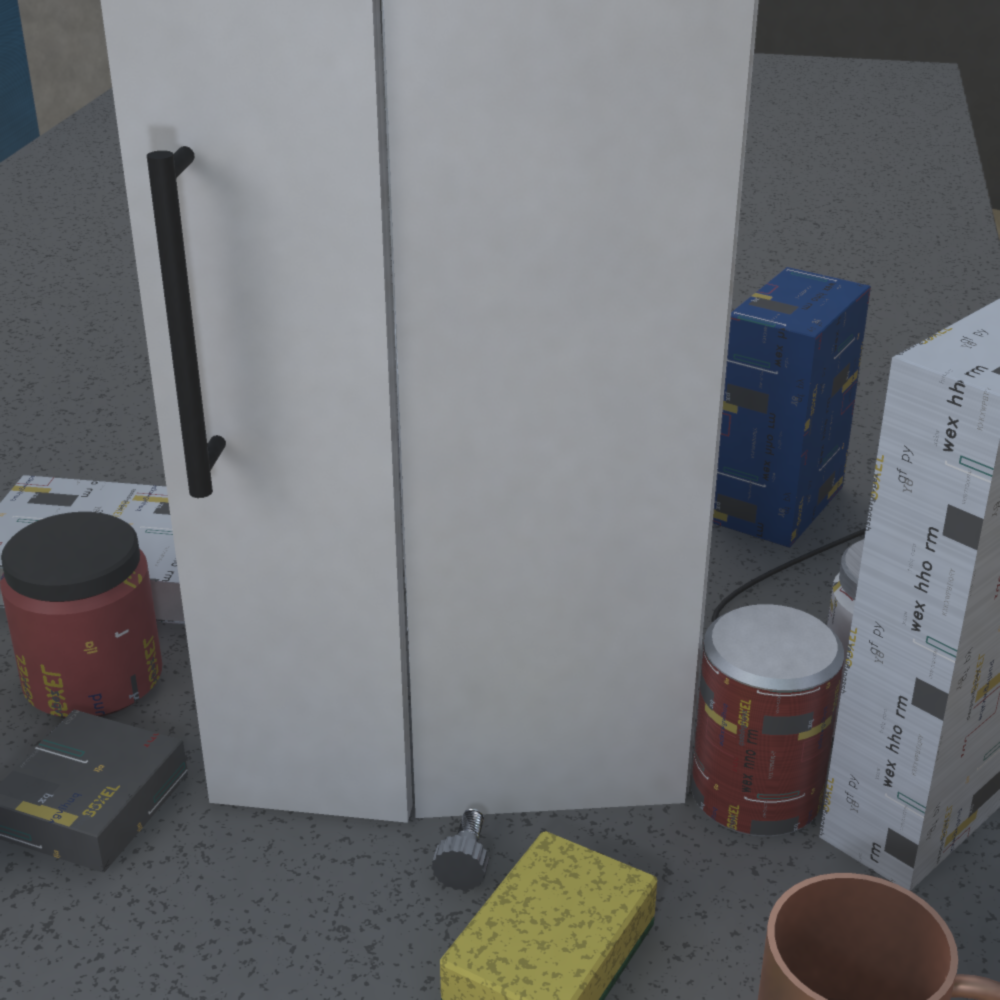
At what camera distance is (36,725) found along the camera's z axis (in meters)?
0.90

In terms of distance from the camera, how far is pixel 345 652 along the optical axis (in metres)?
0.77

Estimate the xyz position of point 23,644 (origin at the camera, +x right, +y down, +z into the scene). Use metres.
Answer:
(-0.282, 0.085, 0.881)

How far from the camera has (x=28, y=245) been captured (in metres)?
1.56

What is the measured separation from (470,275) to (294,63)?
119 mm

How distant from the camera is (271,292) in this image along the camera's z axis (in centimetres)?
66.9

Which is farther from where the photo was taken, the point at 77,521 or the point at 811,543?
the point at 811,543

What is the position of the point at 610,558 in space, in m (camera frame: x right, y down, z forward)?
(0.056, 0.030, 0.753)

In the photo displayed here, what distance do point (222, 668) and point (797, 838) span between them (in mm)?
327

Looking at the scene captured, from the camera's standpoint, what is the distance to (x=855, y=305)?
3.399ft

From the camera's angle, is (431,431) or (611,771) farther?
(611,771)

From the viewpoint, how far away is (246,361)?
2.261ft

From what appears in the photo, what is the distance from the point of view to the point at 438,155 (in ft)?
2.09

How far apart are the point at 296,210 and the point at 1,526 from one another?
48.4 cm

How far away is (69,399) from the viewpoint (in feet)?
4.15

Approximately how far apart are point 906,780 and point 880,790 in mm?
20

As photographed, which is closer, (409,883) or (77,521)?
(409,883)
